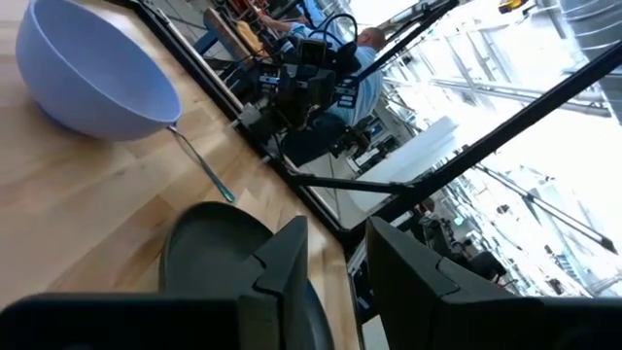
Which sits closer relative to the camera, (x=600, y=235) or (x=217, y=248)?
(x=217, y=248)

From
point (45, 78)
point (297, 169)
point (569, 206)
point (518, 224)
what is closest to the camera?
point (45, 78)

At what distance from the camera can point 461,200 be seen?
4.379 metres

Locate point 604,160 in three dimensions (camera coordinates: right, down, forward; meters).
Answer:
(2.697, -0.155, 2.877)

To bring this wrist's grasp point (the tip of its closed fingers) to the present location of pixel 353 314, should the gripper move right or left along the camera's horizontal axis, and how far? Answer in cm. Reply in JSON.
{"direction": "right", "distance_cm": 6.8}

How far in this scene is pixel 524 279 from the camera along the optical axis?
152.28 inches

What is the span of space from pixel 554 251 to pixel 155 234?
4620 millimetres

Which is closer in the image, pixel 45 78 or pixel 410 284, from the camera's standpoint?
pixel 410 284

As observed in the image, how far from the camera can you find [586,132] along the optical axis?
292.3 cm

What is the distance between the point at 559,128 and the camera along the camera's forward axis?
3214 mm

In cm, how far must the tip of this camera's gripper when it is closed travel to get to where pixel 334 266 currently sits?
61.9

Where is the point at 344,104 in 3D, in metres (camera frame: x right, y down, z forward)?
(0.061, -0.141, 0.609)

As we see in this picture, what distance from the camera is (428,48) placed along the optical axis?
14.689ft

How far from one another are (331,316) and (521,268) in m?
4.343

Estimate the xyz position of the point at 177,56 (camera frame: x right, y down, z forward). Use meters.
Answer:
(-0.305, -0.271, 0.702)

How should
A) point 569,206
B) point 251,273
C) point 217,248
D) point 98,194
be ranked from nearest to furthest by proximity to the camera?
point 251,273, point 98,194, point 217,248, point 569,206

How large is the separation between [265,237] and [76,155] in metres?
0.243

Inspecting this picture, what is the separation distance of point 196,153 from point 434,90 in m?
4.597

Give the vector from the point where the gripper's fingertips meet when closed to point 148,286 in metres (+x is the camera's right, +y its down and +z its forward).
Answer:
(-0.154, 0.076, 0.163)

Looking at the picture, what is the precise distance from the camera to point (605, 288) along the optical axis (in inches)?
131.12

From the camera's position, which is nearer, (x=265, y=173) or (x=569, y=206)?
(x=265, y=173)

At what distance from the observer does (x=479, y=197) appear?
4262mm

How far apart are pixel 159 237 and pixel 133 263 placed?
4.8cm

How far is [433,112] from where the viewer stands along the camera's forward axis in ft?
14.784

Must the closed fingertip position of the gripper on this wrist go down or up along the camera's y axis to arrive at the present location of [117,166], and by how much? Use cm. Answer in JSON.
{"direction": "up", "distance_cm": 3.1}

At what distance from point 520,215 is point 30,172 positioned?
4.755m

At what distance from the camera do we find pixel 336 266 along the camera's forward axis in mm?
707
